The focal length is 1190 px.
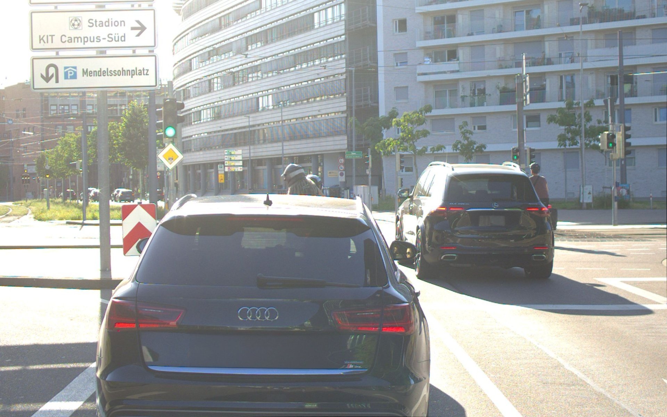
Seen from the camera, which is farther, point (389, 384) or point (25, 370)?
point (25, 370)

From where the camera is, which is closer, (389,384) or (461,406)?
(389,384)

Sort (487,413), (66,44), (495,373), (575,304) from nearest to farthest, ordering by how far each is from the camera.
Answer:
(487,413), (495,373), (575,304), (66,44)

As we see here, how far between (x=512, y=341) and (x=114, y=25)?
31.4ft

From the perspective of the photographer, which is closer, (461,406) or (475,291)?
(461,406)

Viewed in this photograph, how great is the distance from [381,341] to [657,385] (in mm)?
3861

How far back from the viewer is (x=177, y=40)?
18547mm

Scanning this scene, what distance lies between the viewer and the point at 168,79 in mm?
18555

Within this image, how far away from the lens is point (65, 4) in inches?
728

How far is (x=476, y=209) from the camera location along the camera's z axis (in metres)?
16.9

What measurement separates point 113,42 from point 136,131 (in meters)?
53.5

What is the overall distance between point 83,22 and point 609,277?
9039 millimetres

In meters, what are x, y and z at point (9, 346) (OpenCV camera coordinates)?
(-3.05, 1.34, 11.28)

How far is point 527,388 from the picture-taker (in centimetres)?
900

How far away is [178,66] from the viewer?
18.6 m

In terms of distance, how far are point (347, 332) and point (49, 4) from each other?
13817mm

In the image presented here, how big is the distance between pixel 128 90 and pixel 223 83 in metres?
1.48

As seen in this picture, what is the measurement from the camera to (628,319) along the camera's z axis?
13324 millimetres

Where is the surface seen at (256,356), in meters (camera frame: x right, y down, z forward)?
(-0.37, 0.74, 5.84)

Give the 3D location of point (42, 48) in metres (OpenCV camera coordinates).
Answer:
(-4.49, -2.41, 18.52)

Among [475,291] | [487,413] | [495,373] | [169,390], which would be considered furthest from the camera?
[475,291]

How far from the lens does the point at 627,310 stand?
14.2 m

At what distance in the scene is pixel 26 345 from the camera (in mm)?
11288
